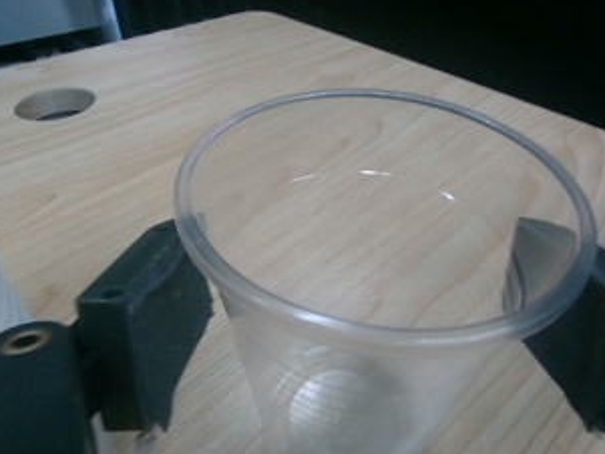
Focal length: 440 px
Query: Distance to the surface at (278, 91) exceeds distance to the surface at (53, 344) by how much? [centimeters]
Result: 25.7 centimetres.
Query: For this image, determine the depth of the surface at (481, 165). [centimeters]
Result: 10.3 centimetres.
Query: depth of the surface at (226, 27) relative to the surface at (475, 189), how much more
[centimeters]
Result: 32.2 centimetres.
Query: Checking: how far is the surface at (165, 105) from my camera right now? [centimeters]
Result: 30.1 centimetres.
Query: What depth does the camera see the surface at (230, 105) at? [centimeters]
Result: 30.2 centimetres.
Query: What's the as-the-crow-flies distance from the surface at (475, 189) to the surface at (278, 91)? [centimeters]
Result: 24.1 centimetres.
